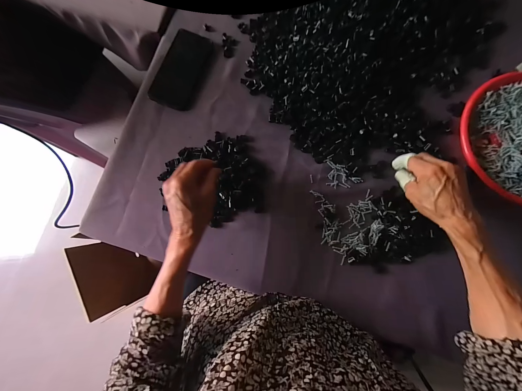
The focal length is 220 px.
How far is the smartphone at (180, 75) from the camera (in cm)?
43.9
